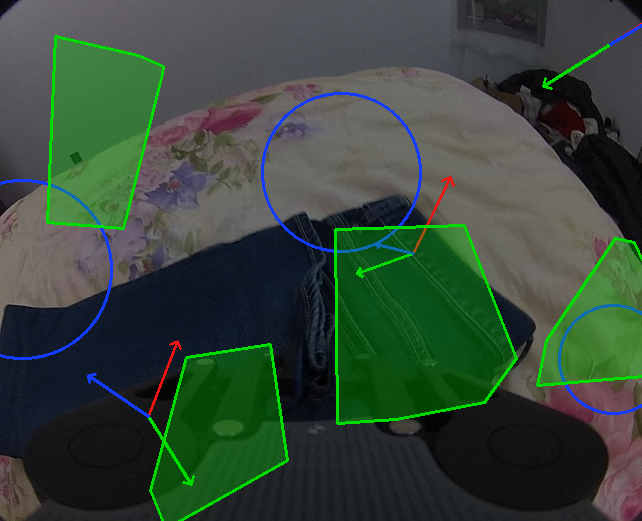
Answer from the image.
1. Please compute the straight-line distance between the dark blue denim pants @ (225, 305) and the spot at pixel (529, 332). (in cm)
25.1cm
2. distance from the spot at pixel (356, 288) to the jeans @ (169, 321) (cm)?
17.1cm
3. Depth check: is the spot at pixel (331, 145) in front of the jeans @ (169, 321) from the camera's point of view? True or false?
false
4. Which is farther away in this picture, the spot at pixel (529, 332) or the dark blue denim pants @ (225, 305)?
the dark blue denim pants @ (225, 305)
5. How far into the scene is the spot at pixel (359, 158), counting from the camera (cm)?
34.7cm
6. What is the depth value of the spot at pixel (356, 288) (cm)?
23.8cm
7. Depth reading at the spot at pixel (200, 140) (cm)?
44.3cm
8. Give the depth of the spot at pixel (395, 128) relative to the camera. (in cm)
38.0cm
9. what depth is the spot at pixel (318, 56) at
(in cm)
130.8cm
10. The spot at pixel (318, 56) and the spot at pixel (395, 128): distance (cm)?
132.3cm
